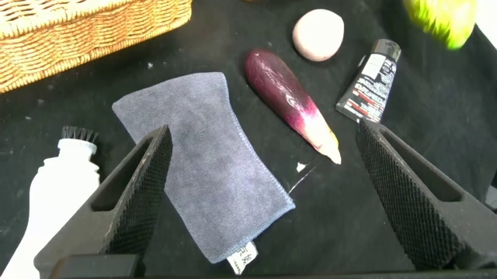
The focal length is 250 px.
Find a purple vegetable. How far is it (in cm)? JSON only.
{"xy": [272, 78], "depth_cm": 28.1}
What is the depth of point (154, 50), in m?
0.275
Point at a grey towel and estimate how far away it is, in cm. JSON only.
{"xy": [230, 198], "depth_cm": 23.1}
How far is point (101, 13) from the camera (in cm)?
20.5
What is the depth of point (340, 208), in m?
0.298
